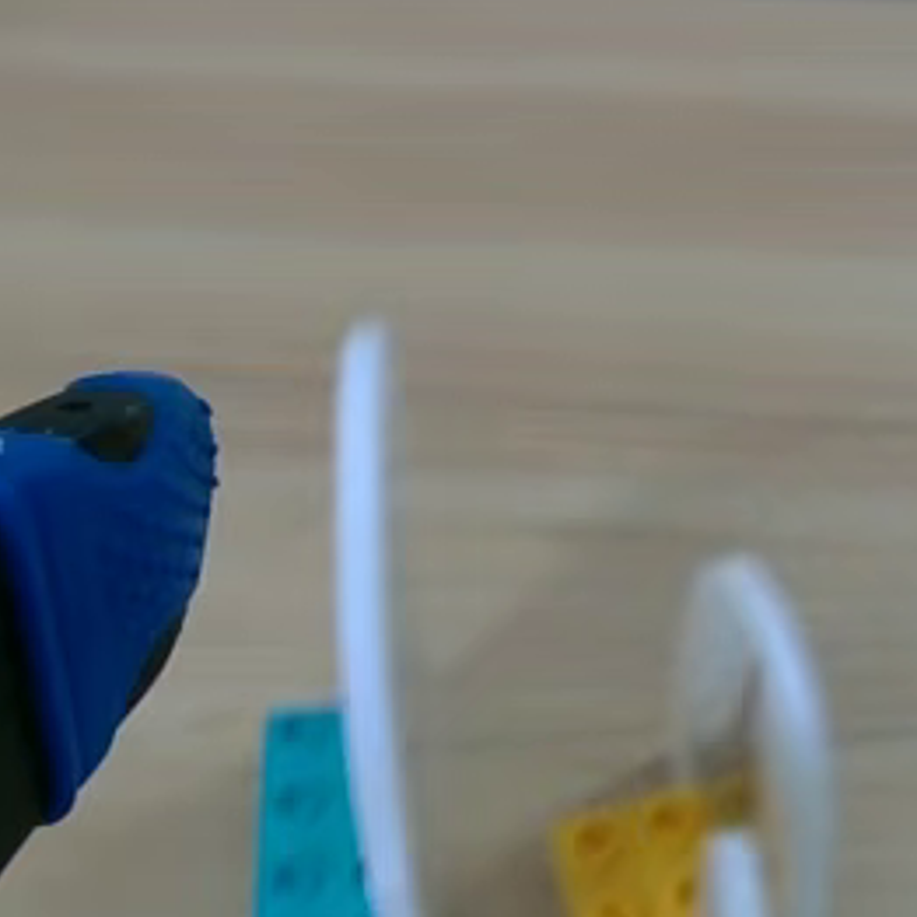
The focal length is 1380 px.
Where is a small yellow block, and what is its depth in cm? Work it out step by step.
Position in the image: (631, 855)
Edges: (568, 908), (694, 878)
Apparent span = sqrt((694 - 568)^2 + (908 - 878)^2) = 130 px
True span ≈ 2.5 cm
Depth = focal length * true span / apparent span = 1380 * 2.5 / 130 = 26.5 cm
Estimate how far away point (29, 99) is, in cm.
45.6
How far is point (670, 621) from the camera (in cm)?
33.0
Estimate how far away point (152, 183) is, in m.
0.429
